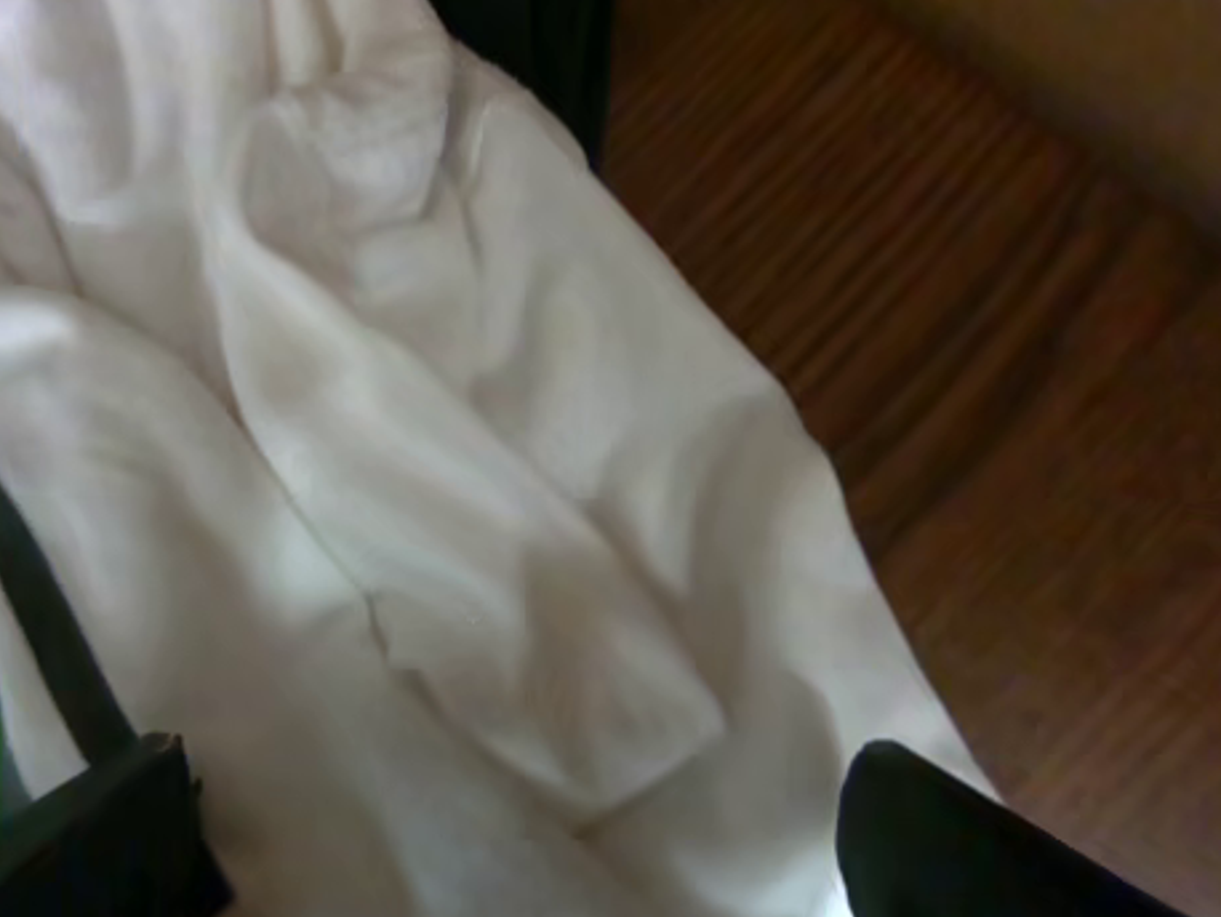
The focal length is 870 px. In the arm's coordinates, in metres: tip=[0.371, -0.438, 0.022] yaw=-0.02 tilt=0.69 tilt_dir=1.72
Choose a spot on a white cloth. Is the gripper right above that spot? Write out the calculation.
White cloth: pixel (179, 235)
Where the gripper would land: (525, 773)
Offset right in the image ≈ -0.050 m
Offset up in the image ≈ 0.073 m
Image right, in the arm's axes = (cos(yaw), sin(yaw)) = (cos(-0.02), sin(-0.02)) = (1.000, -0.020)
Image up, in the arm's axes = (-sin(yaw), cos(yaw)) = (0.020, 1.000)
Move = offset right × image right + offset up × image up = -0.050 × (1.000, -0.020) + 0.073 × (0.020, 1.000) = (-0.049, 0.074) m
Goal = tip + move = (0.371, -0.438) + (-0.049, 0.074) = (0.322, -0.364) m
Distance to move = √((-0.049)² + 0.074²) = 0.089 m
Lined up (within 0.02 m)? 0.089 ≥ 0.02, so no
